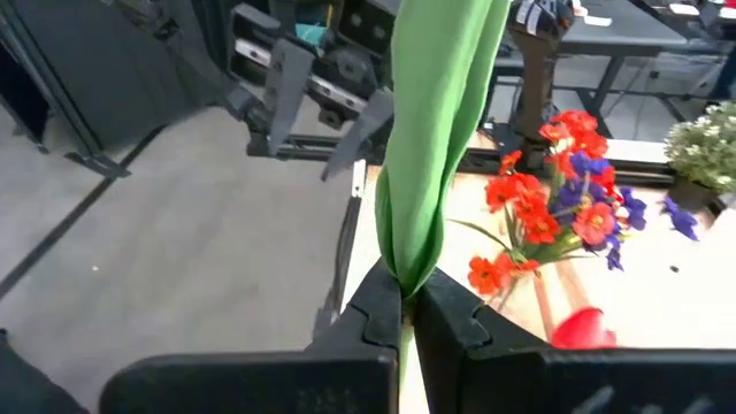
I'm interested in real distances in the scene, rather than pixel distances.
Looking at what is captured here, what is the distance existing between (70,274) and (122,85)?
106.5 centimetres

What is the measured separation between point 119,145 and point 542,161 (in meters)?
2.341

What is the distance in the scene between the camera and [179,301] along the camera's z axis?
1.496 m

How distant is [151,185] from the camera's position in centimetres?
198.9

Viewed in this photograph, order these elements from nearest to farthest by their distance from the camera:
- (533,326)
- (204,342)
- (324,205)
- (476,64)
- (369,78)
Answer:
(476,64)
(369,78)
(533,326)
(204,342)
(324,205)

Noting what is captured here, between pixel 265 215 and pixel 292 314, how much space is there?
577mm

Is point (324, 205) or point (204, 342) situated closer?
point (204, 342)

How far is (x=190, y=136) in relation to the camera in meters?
2.317

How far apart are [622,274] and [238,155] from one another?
2019 millimetres

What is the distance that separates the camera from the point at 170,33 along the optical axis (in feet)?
1.888

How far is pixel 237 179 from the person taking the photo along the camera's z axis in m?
2.033

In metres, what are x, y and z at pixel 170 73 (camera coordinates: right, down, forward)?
(-1.233, -0.806, 2.219)

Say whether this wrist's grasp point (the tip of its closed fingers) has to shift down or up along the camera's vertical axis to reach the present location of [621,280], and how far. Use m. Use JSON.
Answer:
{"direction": "down", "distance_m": 0.108}

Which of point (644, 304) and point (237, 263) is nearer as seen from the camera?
point (644, 304)

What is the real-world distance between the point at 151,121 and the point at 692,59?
13.271ft

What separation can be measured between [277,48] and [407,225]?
8.71 inches

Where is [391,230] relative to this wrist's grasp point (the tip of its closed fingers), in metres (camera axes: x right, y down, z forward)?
(-0.007, -0.013, -0.016)

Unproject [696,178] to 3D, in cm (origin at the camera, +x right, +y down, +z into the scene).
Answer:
(58.6, -5.1, 67.1)

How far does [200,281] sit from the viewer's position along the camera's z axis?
5.147 feet

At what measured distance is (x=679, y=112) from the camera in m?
2.659

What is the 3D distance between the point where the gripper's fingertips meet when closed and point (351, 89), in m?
0.212

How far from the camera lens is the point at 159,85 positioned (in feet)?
7.231

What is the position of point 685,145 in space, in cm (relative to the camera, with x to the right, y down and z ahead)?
(56.4, -11.1, 66.8)

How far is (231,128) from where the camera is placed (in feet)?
7.836

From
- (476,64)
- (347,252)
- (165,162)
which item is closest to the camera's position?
(476,64)

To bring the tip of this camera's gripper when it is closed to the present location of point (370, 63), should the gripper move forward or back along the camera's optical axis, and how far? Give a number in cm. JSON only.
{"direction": "forward", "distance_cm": 17.2}

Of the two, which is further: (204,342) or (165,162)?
(165,162)
